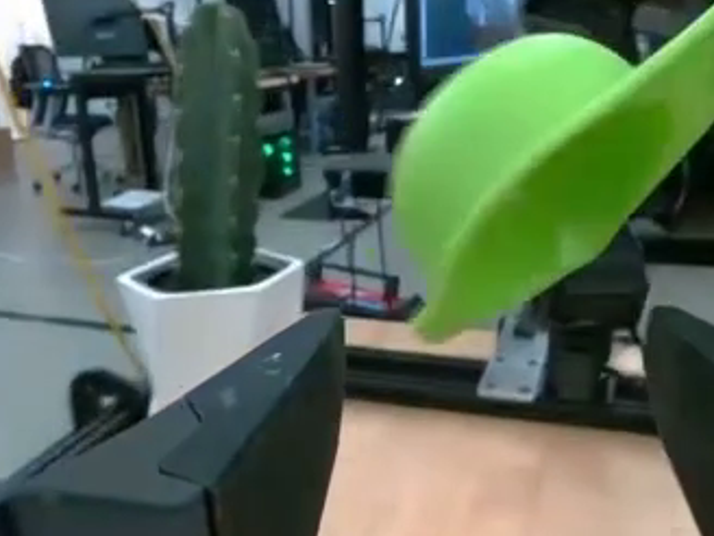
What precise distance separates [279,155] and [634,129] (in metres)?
5.000

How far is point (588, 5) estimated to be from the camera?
22.2cm

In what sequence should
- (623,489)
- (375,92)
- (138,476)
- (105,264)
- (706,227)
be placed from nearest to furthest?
(138,476) → (706,227) → (623,489) → (375,92) → (105,264)

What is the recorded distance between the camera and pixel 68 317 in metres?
3.140

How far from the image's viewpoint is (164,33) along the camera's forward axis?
4.428m

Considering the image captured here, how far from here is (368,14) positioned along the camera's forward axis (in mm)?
1051

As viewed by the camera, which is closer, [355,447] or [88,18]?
[355,447]

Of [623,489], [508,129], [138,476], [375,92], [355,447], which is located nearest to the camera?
[138,476]

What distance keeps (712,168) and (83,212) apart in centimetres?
474.0

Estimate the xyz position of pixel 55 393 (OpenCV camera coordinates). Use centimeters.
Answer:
(-99.7, 41.3, 249.4)

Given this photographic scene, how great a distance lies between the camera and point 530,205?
120mm

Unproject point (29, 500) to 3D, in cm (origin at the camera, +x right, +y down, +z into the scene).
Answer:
(-1.7, 1.2, 4.0)

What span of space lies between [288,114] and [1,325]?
2590mm

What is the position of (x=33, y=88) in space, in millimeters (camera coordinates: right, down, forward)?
(-2219, -1251, 5060)

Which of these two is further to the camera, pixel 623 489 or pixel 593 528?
pixel 623 489

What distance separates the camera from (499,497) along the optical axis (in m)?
0.502

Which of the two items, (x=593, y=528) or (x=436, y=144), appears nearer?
(x=436, y=144)

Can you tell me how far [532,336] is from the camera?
0.690m

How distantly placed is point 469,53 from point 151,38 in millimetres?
3787

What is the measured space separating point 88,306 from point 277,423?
337.7cm

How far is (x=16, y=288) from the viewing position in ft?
11.495

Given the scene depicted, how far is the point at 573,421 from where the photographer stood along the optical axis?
0.582 metres

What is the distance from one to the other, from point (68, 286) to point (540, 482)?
334.0cm
